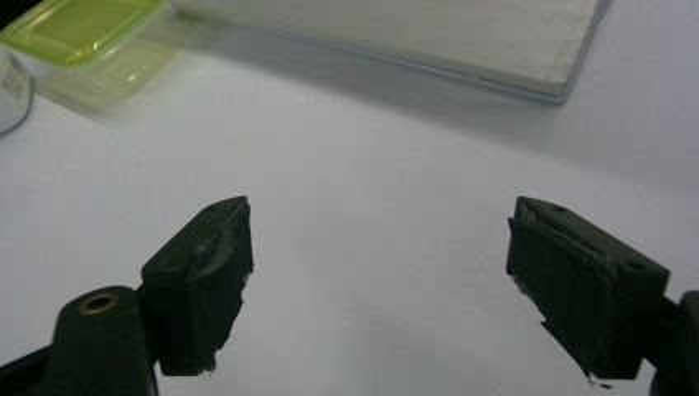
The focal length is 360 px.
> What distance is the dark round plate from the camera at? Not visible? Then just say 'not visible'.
not visible
